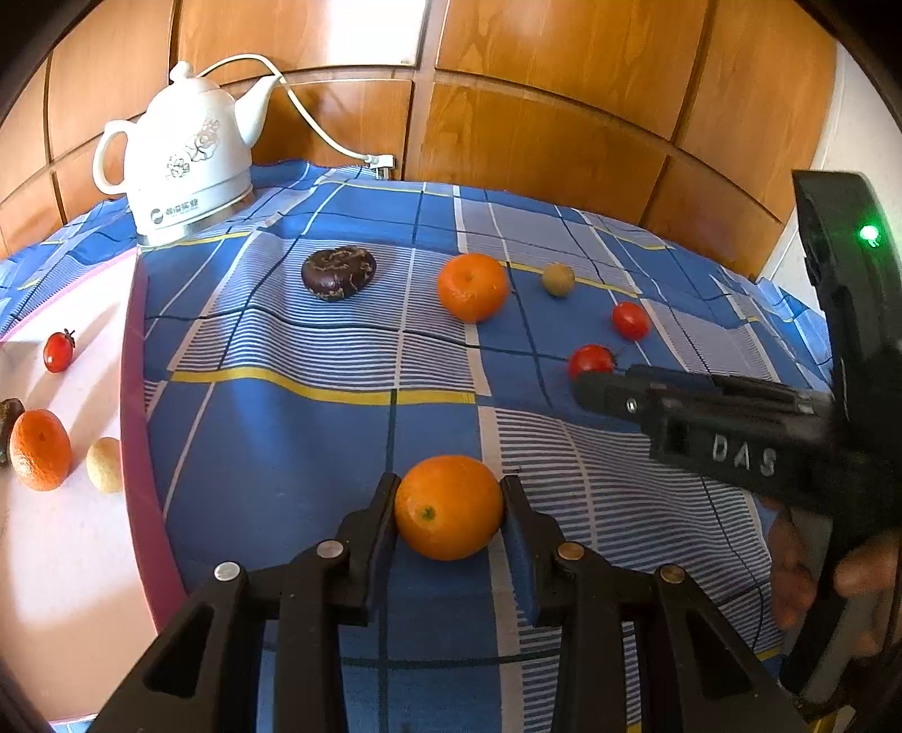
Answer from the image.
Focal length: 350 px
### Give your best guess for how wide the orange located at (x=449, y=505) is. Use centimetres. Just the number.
3.3

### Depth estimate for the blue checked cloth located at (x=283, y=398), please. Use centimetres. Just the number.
14.2

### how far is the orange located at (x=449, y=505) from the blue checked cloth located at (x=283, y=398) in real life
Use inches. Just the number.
3.6

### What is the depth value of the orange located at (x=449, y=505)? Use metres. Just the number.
0.096

